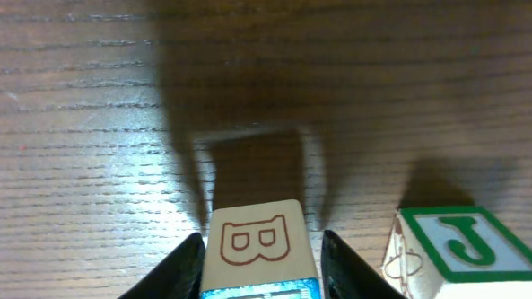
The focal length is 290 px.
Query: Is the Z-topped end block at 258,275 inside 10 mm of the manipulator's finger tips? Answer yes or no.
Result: no
